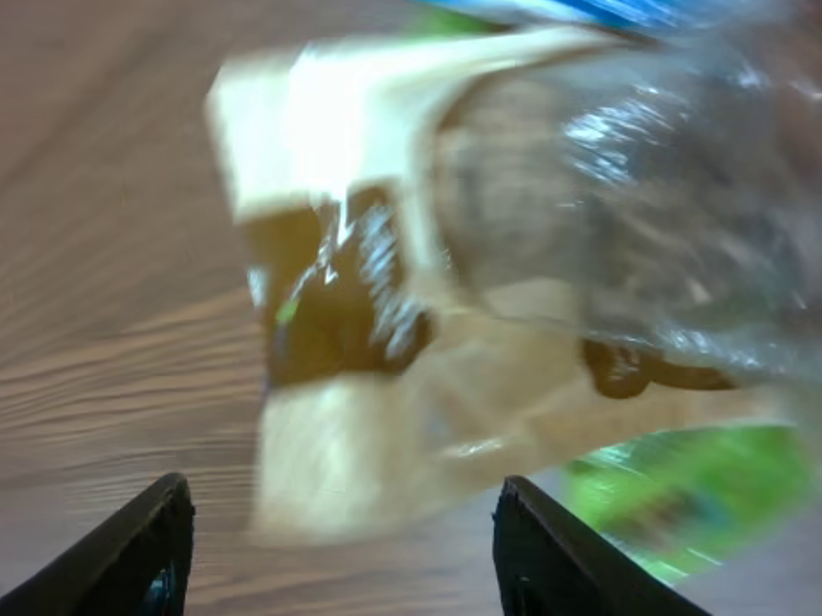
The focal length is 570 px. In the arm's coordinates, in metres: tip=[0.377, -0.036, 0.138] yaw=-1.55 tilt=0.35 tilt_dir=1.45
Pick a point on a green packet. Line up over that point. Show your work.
Green packet: pixel (681, 482)
Spot straight below the gripper: (472, 255)
Offset right in the image ≈ 0.089 m
Offset up in the image ≈ -0.083 m
Image right, in the arm's axes = (cos(yaw), sin(yaw)) = (cos(-1.55), sin(-1.55)) = (0.021, -1.000)
Image up, in the arm's axes = (-sin(yaw), cos(yaw)) = (1.000, 0.021)
Move = offset right · image right + offset up · image up = 0.089 · (0.021, -1.000) + (-0.083) · (1.000, 0.021) = (-0.081, -0.091) m
Goal = tip + move = (0.377, -0.036) + (-0.081, -0.091) = (0.296, -0.127) m
Length of the move = √((-0.081)² + (-0.091)²) = 0.122 m
Lined up to begin with (within 0.02 m)? 0.122 ≥ 0.02, so no
